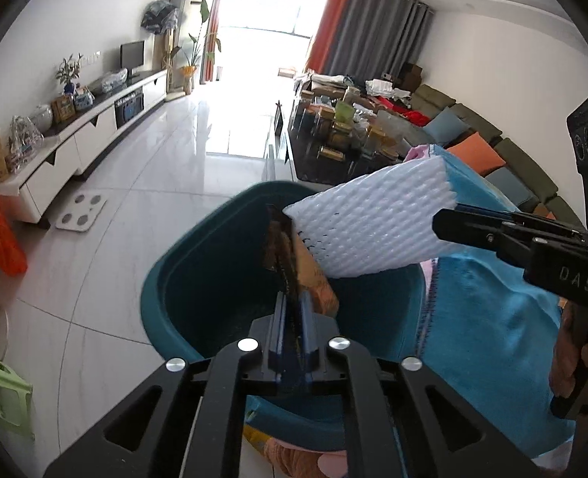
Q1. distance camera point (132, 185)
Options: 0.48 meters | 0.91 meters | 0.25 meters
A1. 0.91 meters

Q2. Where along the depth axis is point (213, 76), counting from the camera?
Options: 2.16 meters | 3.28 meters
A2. 2.16 meters

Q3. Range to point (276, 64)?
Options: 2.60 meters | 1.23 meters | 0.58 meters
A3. 2.60 meters

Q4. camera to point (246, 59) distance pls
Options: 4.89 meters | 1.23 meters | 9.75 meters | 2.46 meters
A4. 2.46 meters

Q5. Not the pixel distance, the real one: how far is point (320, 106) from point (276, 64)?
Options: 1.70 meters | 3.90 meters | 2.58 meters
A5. 2.58 meters

